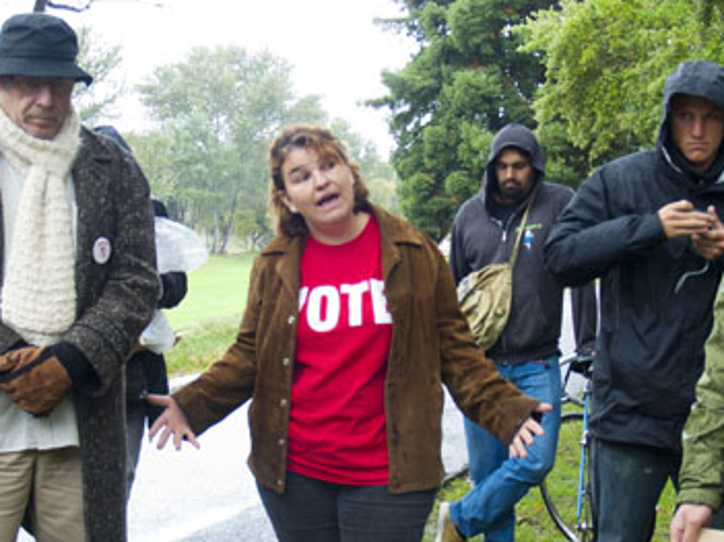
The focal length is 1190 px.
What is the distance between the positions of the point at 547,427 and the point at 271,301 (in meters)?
2.60

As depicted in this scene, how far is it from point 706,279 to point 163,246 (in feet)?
8.51

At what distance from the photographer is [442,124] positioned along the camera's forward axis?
41765 mm

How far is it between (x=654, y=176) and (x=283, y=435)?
167cm

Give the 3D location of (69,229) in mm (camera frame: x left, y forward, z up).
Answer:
(935, 3794, 131)

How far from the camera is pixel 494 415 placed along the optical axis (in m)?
3.84

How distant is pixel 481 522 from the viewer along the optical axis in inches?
230

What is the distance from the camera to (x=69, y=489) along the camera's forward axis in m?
3.81

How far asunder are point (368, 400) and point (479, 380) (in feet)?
1.30

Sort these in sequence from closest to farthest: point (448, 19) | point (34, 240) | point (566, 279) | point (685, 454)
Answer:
point (685, 454) < point (34, 240) < point (566, 279) < point (448, 19)

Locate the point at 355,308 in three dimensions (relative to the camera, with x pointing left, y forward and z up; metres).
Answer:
(0.02, 3.80, -0.12)

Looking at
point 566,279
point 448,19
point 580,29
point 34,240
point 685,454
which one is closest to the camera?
point 685,454

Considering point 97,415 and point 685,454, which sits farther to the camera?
point 97,415

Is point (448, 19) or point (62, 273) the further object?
point (448, 19)

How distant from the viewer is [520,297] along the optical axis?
6.09 m

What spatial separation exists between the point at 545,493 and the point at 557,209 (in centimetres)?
187

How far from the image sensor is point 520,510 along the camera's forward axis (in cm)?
818

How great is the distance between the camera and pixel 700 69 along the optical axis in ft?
13.6

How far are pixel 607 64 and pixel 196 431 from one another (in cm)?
2131

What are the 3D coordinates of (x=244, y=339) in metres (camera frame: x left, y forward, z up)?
(0.40, 4.06, -0.23)

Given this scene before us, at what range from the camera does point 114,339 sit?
3758mm

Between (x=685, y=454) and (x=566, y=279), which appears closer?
(x=685, y=454)

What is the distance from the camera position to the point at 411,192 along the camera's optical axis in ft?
141
